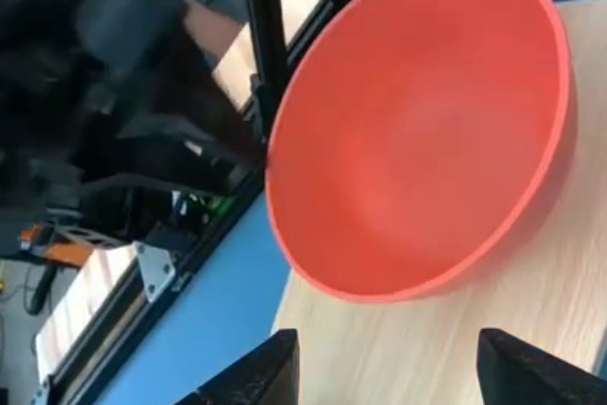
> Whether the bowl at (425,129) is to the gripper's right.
Yep.
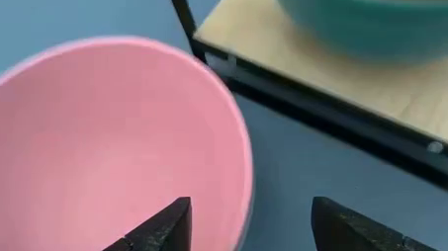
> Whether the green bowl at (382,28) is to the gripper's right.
Yep.
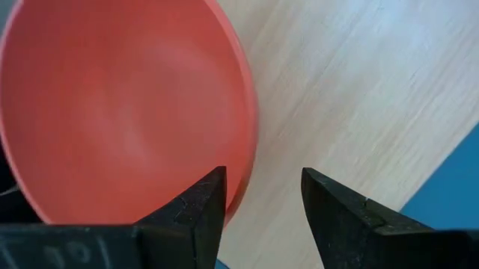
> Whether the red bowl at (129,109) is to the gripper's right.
Nope.
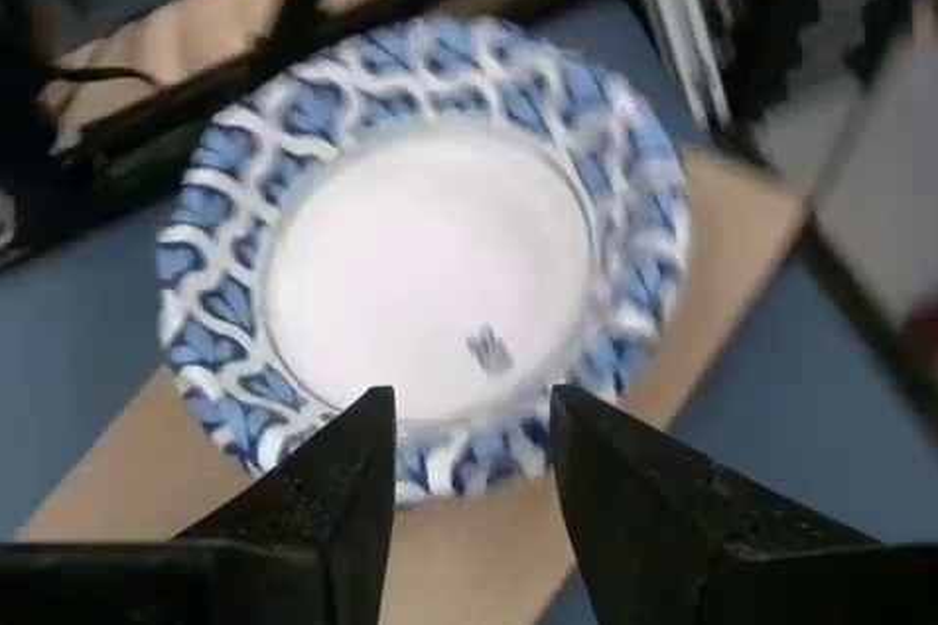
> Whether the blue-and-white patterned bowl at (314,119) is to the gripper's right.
Nope.
